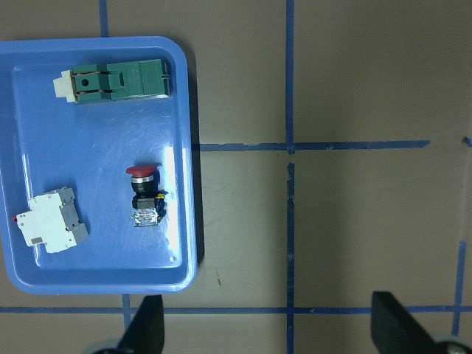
[INFO] gripper lateral delta to the white breaker (centimeters): 25.9 left
